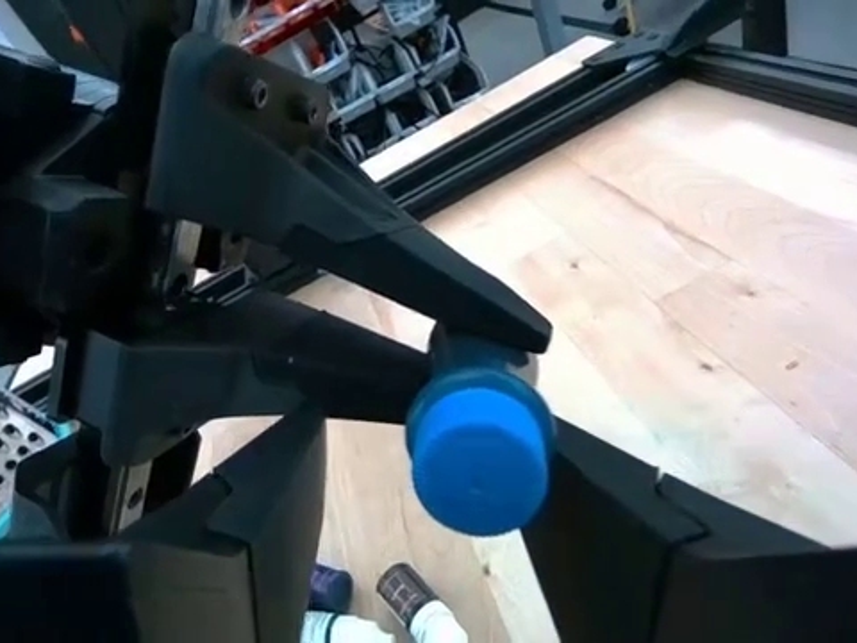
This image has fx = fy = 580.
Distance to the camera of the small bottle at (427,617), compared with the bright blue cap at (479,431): farther.
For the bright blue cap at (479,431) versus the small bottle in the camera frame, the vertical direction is up.
